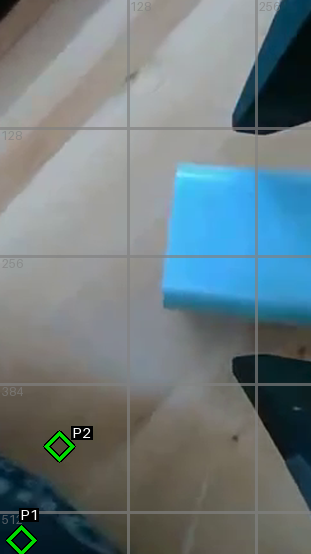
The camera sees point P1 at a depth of 77 mm.
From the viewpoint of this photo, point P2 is 137 mm away.
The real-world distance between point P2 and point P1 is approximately 61 mm.
